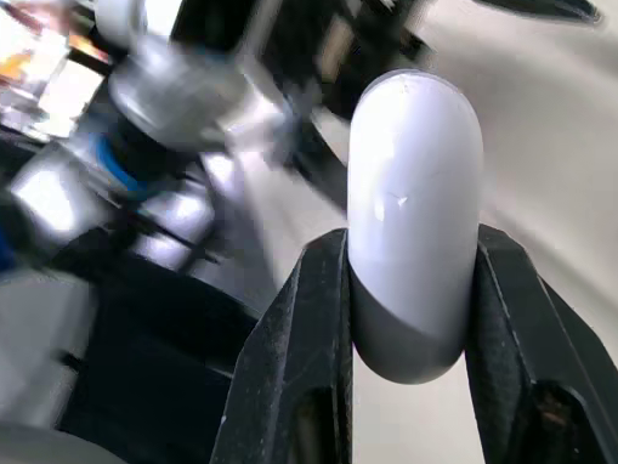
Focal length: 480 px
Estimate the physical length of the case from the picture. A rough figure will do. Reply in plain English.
49 millimetres, roughly.
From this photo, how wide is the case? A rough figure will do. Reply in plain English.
20 millimetres or so.
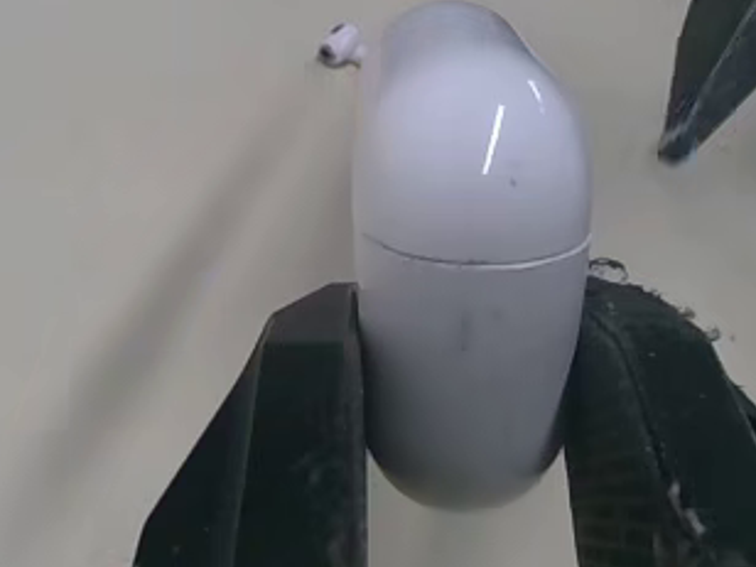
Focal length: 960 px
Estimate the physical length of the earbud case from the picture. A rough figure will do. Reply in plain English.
48 millimetres, roughly.
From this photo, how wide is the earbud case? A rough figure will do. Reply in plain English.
19 millimetres or so.
